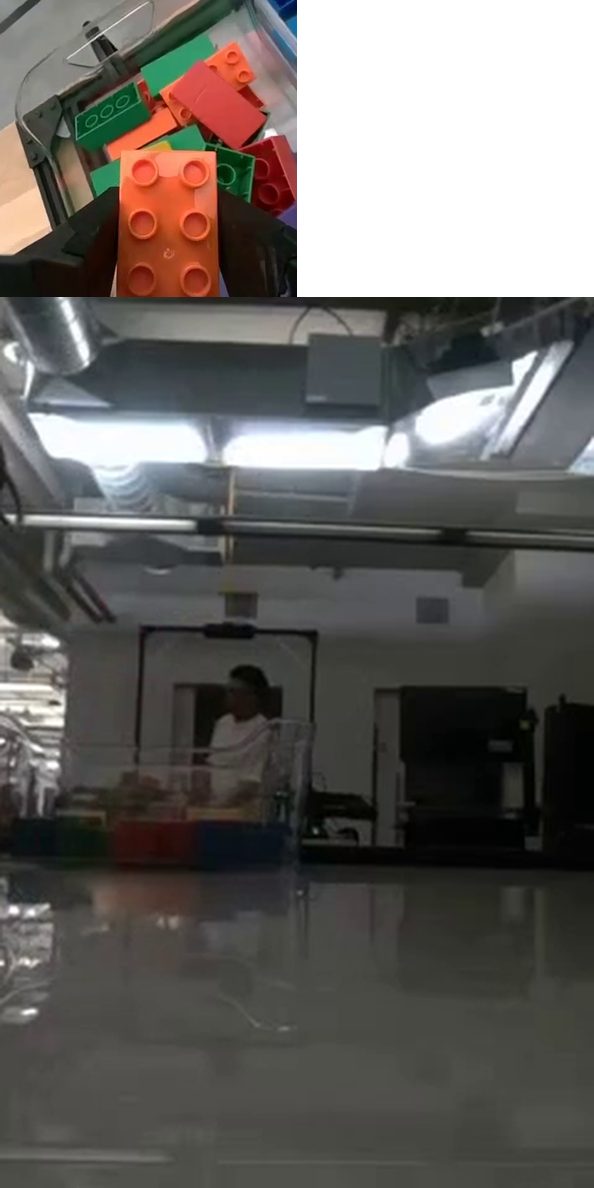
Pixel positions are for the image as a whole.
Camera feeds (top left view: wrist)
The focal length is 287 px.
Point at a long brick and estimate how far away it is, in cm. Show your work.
Position in the image: (168, 231)
Endpoints: (118, 229), (217, 229)
Span in the image = 217 - 118 = 99 px
True span ~ 3.1 cm
Distance from the camera = focal length * true span / span in the image = 287 * 3.1 / 99 = 9.0 cm
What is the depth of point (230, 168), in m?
0.172
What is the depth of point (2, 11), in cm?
173.0
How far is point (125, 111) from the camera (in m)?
0.229
